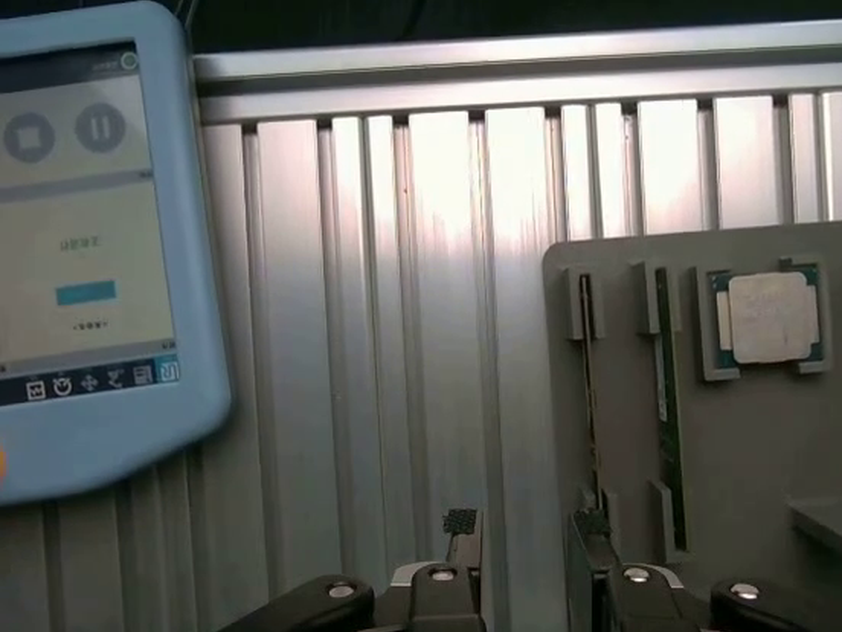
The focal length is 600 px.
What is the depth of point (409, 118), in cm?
31.6
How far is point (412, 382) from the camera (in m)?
0.315
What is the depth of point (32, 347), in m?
0.285
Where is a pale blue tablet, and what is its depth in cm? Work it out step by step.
Pixel: (113, 364)
Opposite edges: (115, 6), (115, 480)
Size in pixels = 480 - 6 = 474 px
True size ≈ 22.5 cm
Depth = focal length * true size / size in pixels = 600 * 22.5 / 474 = 28.5 cm
